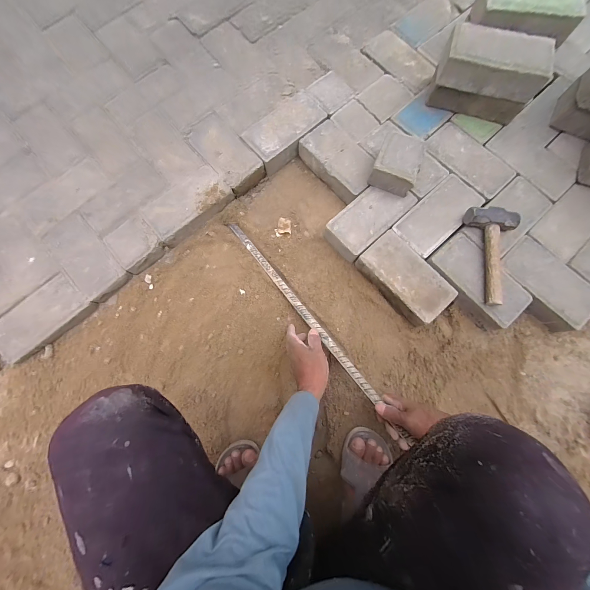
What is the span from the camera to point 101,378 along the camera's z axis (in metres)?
0.593

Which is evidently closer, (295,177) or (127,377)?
(127,377)

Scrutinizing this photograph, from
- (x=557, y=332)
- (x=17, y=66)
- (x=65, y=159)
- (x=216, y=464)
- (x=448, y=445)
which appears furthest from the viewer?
(x=17, y=66)

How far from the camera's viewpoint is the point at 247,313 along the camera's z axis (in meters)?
0.615

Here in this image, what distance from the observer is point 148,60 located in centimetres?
72.1

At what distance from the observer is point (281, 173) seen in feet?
2.311

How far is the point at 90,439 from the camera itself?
254 mm

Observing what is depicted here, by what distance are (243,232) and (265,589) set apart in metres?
0.613

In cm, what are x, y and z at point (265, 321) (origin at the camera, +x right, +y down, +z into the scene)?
(-6.8, 6.1, 60.9)

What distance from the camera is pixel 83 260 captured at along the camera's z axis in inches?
23.36

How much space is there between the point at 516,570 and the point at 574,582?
0.040 metres

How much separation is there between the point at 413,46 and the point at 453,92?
234 millimetres

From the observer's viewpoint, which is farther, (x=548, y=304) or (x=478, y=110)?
(x=478, y=110)

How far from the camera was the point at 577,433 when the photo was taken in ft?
1.788

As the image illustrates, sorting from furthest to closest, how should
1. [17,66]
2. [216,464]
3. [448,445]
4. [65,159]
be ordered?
[17,66] → [65,159] → [216,464] → [448,445]

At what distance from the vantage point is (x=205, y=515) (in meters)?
0.291

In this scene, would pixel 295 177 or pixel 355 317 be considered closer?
pixel 355 317

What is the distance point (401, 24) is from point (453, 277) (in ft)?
2.410

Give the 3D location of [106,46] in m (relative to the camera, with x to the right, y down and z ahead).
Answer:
(-0.530, -0.698, 0.738)

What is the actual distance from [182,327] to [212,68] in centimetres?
69.3

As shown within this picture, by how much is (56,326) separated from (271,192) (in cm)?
58.9

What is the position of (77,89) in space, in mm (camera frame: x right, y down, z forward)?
(-594, -560, 717)

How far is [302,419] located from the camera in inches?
15.67
